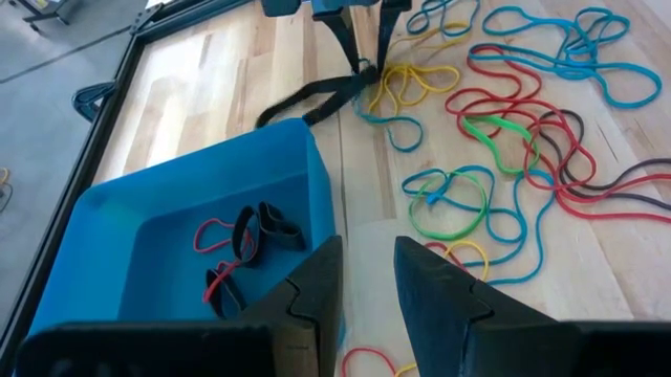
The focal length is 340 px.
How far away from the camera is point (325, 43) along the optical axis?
43.0 centimetres

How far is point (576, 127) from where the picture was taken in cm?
26.6

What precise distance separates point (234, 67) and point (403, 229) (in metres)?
0.35

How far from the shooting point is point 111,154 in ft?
1.56

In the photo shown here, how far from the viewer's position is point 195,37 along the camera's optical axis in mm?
559

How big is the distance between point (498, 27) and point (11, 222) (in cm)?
284.4

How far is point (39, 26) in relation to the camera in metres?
3.70

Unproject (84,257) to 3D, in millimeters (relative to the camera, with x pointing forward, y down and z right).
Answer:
(322, 63, -243)

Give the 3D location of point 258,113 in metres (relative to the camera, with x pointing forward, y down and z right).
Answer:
(0.409, -0.094, -0.096)

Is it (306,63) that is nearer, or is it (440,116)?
(440,116)

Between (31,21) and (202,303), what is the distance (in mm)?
5007

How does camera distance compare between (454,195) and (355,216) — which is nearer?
(454,195)

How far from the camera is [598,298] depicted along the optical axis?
21.0 cm

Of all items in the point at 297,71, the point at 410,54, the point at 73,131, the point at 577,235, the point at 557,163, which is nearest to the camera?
the point at 577,235

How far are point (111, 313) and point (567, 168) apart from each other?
42.4cm

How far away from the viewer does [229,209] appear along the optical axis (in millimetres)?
347

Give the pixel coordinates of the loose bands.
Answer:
(503, 136)

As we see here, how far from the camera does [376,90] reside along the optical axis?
35.9 centimetres
